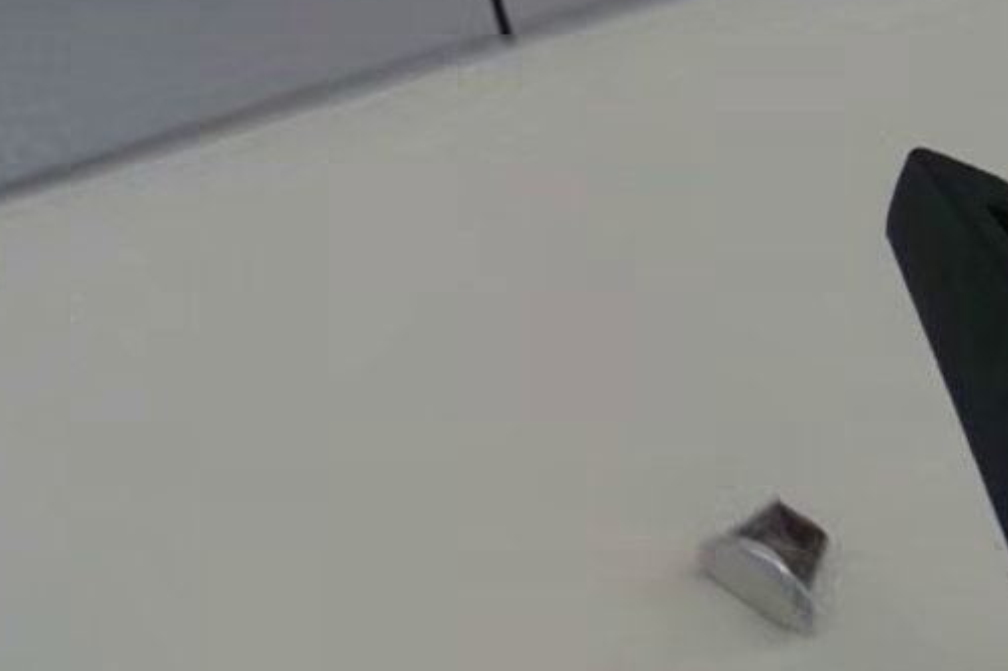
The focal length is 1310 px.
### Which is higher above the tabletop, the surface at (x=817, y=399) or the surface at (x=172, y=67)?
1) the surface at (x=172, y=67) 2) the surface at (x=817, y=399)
1)

